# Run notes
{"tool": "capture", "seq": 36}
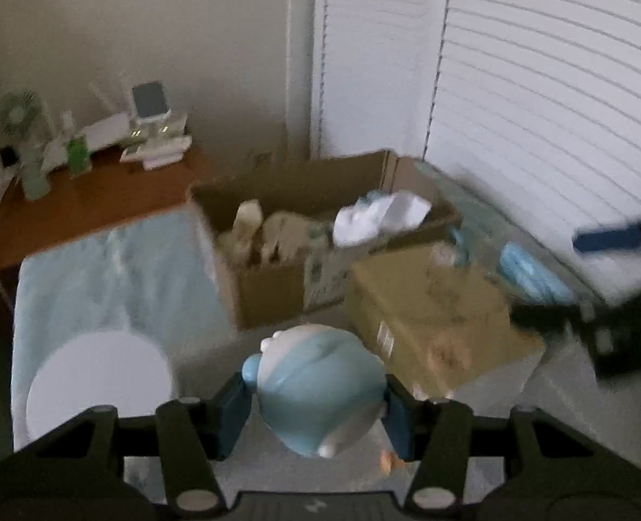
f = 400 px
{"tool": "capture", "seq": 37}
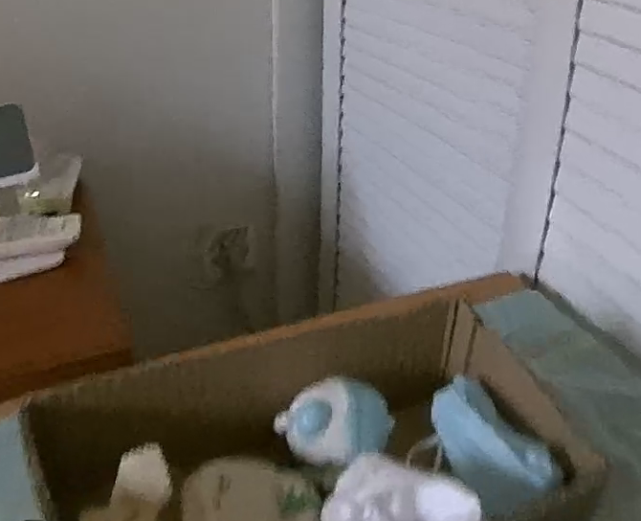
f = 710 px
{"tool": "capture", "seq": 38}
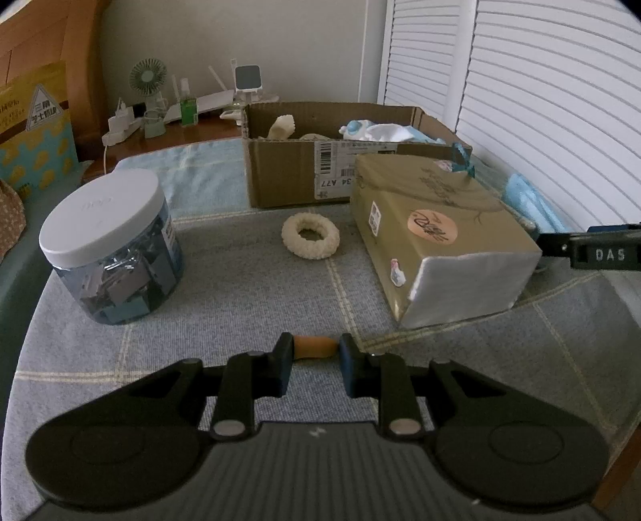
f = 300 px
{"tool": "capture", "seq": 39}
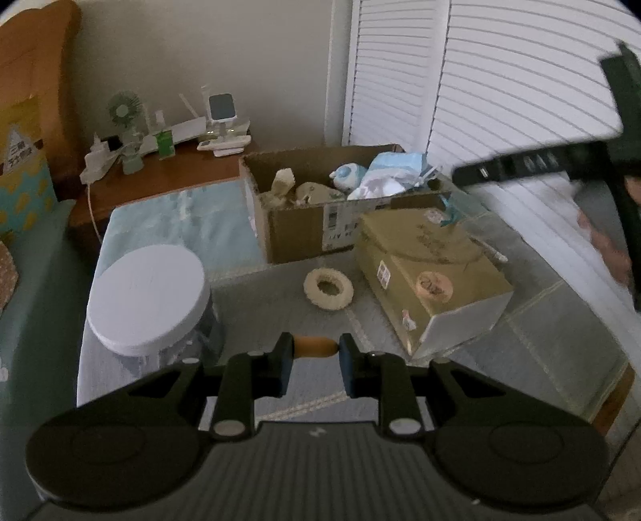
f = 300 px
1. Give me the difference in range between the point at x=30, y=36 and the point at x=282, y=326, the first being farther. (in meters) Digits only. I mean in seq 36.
0.254
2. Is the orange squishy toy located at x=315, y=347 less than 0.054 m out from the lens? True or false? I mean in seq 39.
false
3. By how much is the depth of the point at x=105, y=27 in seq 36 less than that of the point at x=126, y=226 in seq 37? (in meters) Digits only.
0.271
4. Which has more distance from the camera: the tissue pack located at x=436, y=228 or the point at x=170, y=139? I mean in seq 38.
point at x=170, y=139
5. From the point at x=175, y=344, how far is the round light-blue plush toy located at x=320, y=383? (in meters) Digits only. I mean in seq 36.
0.222
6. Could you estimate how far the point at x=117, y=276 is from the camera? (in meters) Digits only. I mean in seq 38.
0.151
